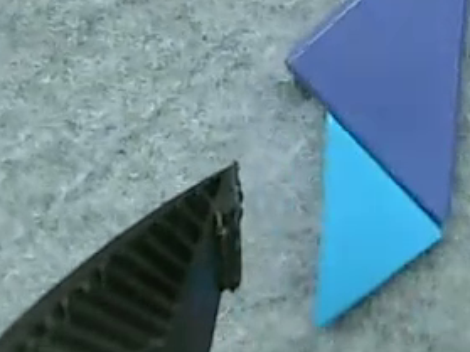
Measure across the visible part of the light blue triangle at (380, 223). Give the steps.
Real size ≈ 2.3 cm
Opposite edges: (323, 220), (436, 227)
Size in the image = sqrt((436 - 323)^2 + (227 - 220)^2) = 113 px
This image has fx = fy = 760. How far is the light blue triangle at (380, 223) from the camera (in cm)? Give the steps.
Distance = focal length * real size / size in the image = 760 * 2.3 / 113 = 15.5 cm
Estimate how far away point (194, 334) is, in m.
0.107
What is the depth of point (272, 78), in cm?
15.9
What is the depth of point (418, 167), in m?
0.149
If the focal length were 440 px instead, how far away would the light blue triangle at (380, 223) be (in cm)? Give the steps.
Distance = focal length * real size / size in the image = 440 * 2.3 / 113 = 9.0 cm
